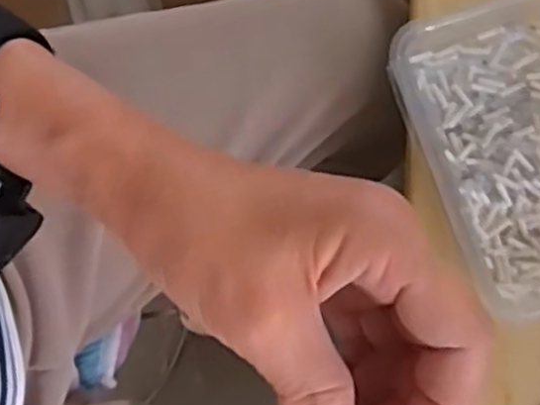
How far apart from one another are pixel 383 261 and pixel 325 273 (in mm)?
18

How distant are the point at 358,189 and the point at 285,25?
31.2 centimetres

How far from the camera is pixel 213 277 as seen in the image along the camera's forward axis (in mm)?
226

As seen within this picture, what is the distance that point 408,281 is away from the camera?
0.225m

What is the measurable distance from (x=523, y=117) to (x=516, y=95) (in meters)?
0.014

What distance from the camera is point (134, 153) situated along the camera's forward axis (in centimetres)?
24.0

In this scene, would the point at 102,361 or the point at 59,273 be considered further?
the point at 102,361

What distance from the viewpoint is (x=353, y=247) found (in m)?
0.225

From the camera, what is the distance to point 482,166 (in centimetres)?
45.1

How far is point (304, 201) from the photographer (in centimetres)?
23.0

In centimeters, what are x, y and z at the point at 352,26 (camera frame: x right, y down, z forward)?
(5.7, -12.3, 51.8)

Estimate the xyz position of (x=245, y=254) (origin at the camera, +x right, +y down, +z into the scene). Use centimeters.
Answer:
(-0.8, 1.6, 22.7)

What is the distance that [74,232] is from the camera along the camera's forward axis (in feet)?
1.433

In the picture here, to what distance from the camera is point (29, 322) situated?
1.390 ft

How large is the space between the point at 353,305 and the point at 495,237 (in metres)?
0.198

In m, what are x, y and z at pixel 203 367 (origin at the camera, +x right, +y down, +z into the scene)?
(-0.086, 0.211, 0.975)

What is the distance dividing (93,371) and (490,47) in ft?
1.117

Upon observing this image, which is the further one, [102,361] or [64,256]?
[102,361]

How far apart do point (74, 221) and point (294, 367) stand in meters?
0.243

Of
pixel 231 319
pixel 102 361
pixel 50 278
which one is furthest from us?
pixel 102 361

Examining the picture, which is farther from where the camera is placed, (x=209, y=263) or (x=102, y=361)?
(x=102, y=361)

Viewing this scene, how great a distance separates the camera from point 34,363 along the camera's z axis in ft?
1.404

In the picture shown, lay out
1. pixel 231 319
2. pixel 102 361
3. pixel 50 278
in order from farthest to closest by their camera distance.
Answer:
pixel 102 361
pixel 50 278
pixel 231 319
